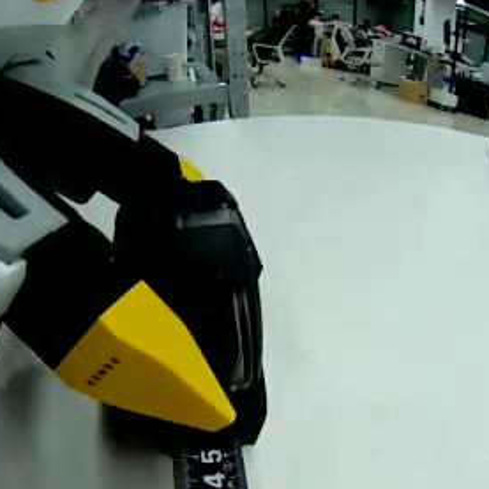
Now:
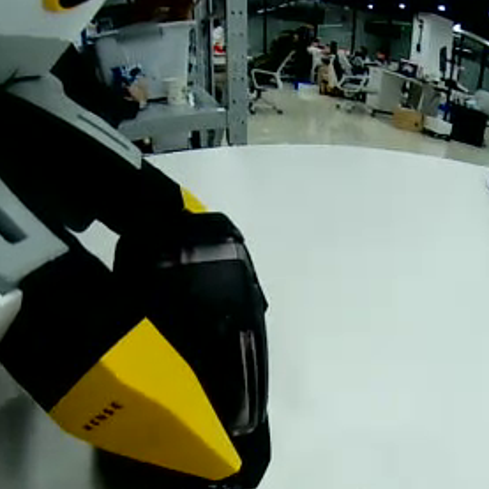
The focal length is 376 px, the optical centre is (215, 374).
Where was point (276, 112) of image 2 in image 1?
[278, 85]
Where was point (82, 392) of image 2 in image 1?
[83, 350]
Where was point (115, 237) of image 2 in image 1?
[115, 207]
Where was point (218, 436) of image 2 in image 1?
[213, 391]
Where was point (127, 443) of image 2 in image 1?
[129, 398]
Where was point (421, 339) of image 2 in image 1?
[420, 303]
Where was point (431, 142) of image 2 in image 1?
[437, 114]
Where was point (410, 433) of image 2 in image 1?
[409, 392]
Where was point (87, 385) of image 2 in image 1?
[87, 343]
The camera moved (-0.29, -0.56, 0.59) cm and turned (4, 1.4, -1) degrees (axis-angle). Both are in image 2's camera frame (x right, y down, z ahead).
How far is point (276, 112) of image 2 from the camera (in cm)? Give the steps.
In image 1: (278, 85)
Lens distortion: too large to triangulate
Estimated depth ≈ 330.7 cm
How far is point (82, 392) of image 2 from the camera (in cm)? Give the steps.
In image 1: (83, 350)
Lens distortion: too large to triangulate
Estimated depth ≈ 7.8 cm
